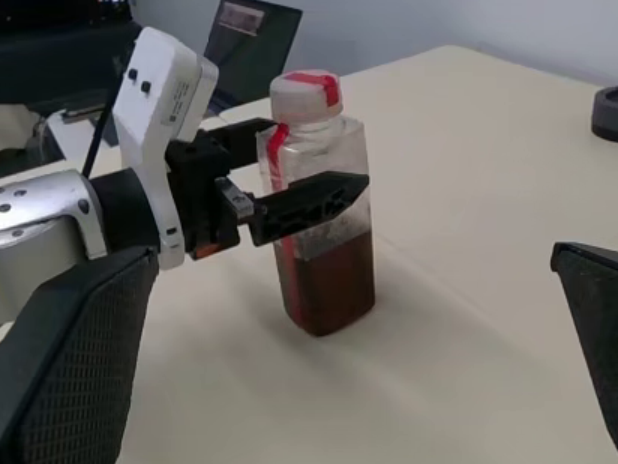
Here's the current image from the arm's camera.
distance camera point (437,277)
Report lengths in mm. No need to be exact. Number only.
421
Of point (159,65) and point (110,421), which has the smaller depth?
point (110,421)
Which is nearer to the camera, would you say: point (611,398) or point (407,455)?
point (611,398)
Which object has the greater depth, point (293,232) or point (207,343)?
point (207,343)
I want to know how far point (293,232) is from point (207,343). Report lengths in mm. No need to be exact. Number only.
113
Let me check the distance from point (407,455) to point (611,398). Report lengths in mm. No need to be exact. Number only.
237
